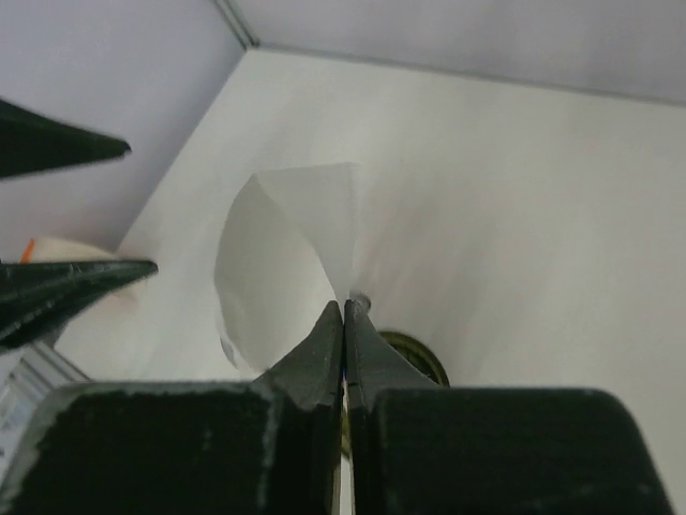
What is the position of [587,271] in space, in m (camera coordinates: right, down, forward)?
(0.291, 0.014, 0.504)

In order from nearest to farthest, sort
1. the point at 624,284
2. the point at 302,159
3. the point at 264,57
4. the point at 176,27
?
the point at 624,284
the point at 302,159
the point at 176,27
the point at 264,57

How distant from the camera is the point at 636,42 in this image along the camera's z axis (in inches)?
20.46

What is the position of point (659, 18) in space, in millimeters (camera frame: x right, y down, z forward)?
(363, -281, 484)

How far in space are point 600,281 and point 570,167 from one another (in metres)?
0.16

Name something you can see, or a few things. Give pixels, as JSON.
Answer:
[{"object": "white paper coffee filter", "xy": [281, 263]}]

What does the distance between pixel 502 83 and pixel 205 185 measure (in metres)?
0.54

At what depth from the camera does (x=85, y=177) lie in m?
0.74

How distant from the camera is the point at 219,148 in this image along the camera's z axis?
0.80m

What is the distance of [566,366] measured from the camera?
0.47m

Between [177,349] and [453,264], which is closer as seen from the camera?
[453,264]

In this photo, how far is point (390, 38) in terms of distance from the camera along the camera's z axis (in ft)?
2.35

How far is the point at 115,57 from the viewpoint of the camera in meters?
0.71

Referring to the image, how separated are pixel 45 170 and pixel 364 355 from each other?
0.809 ft

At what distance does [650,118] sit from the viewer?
55.3 centimetres

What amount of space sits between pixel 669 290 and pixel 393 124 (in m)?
0.44

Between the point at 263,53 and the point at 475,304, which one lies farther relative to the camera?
the point at 263,53

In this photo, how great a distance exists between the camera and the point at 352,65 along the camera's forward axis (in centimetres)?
76.6
